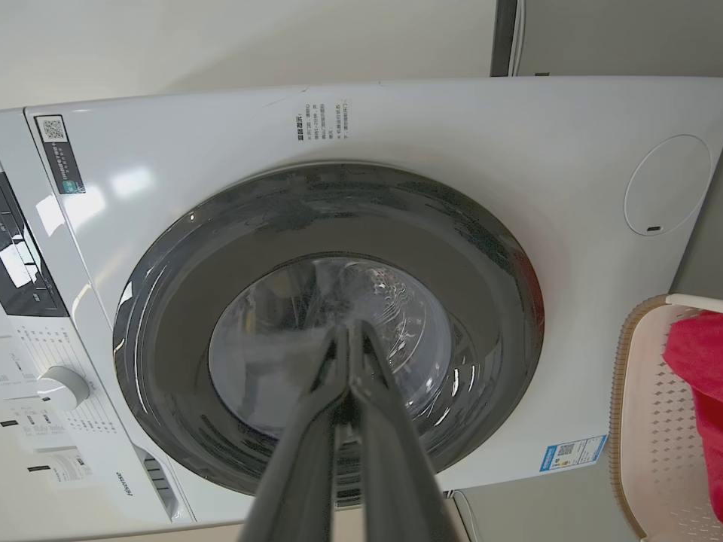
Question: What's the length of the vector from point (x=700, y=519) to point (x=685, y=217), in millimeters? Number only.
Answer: 333

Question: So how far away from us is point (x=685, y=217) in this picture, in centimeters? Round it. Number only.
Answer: 40

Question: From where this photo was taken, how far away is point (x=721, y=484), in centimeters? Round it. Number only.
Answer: 36

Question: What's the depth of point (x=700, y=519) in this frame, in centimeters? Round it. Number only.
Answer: 40

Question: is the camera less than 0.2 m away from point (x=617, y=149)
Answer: Nope

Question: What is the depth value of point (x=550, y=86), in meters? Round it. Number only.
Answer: 0.33

